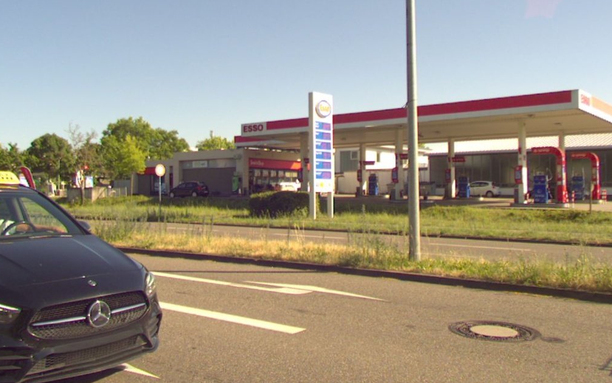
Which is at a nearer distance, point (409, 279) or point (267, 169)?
point (409, 279)

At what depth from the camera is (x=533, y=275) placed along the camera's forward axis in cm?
868

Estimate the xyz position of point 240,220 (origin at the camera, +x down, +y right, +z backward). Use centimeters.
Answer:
(154, -369, -3346)

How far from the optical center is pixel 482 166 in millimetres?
59160

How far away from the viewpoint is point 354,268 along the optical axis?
9958mm

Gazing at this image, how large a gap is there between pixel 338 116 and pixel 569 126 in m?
15.0

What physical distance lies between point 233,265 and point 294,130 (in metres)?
32.1

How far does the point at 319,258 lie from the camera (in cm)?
1062

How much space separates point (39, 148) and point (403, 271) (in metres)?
68.5

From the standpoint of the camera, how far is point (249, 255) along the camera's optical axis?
11.3 meters

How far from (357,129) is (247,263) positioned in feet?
96.3

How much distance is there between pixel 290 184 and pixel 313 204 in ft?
99.7

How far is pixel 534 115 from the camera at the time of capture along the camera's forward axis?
35767mm

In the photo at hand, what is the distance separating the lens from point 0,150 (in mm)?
67364

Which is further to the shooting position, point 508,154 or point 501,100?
point 508,154

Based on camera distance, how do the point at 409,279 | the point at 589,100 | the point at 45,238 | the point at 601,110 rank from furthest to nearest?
1. the point at 601,110
2. the point at 589,100
3. the point at 409,279
4. the point at 45,238

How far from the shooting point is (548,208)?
3586 cm

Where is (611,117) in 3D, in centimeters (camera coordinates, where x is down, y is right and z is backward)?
(-437, 1833, -3848)

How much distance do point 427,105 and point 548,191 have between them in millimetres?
8306

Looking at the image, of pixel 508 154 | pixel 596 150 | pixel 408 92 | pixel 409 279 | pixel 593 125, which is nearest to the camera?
pixel 409 279

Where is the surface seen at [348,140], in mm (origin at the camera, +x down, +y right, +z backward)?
(-4043, 3314, -49166)

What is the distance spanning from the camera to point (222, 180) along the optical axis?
5640 cm

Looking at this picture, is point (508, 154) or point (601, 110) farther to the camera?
point (508, 154)
